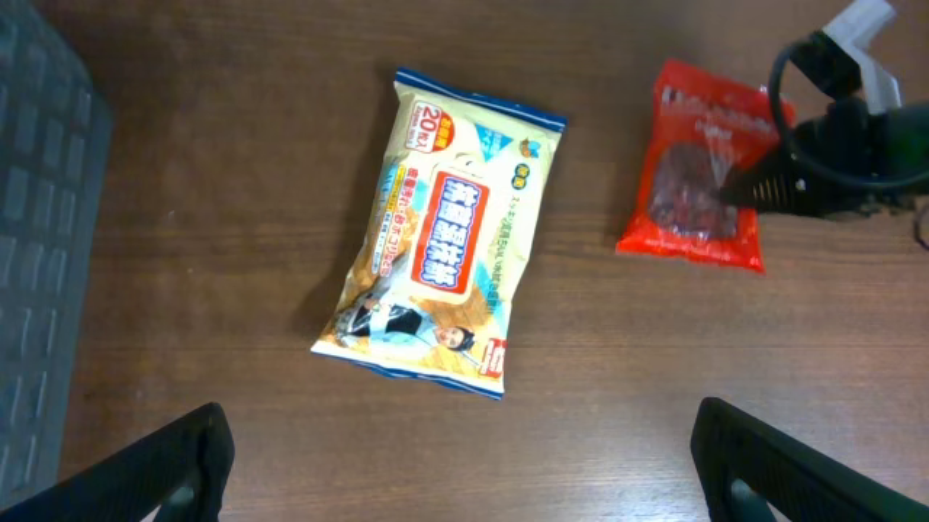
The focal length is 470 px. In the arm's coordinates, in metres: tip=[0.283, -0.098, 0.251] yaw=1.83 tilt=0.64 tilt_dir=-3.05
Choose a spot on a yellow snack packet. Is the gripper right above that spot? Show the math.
Yellow snack packet: at (443, 268)
Where the gripper would land: (420, 368)
Error right in the picture ~ 0.014 m
Error up in the picture ~ 0.069 m
Picture right, in the arm's axes = (cos(yaw), sin(yaw)) = (cos(1.83), sin(1.83)) = (-0.256, 0.967)
Picture up, in the arm's axes = (-sin(yaw), cos(yaw)) = (-0.967, -0.256)
Move = error right * picture right + error up * picture up = 0.014 * (-0.256, 0.967) + 0.069 * (-0.967, -0.256) = (-0.070, -0.004) m
Target = tip + move = (0.283, -0.098) + (-0.070, -0.004) = (0.213, -0.102) m
Distance to move = sqrt((-0.070)**2 + (-0.004)**2) = 0.070 m
Lined up (within 0.02 m)? 0.070 >= 0.02, so no
